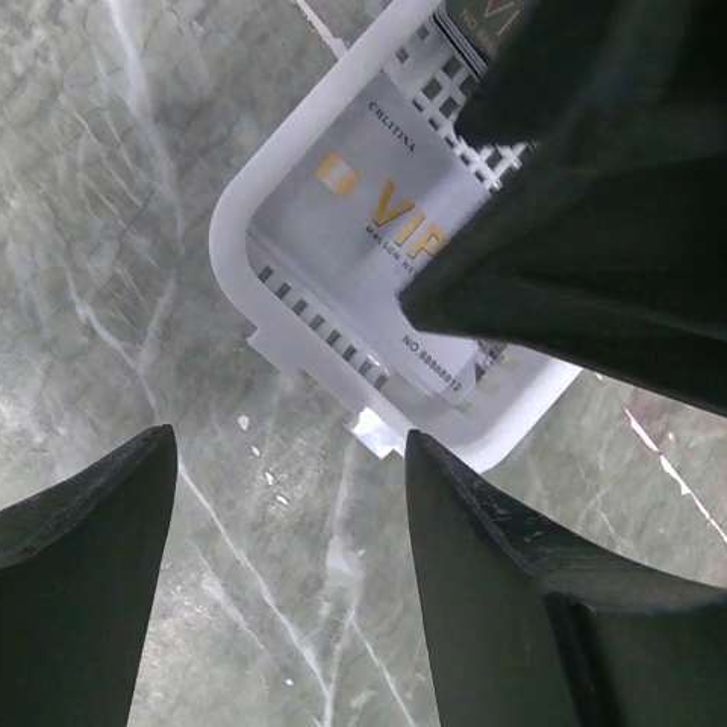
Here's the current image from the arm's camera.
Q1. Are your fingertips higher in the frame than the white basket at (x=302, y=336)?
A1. No.

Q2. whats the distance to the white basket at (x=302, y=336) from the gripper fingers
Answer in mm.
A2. Distance is 30 mm.

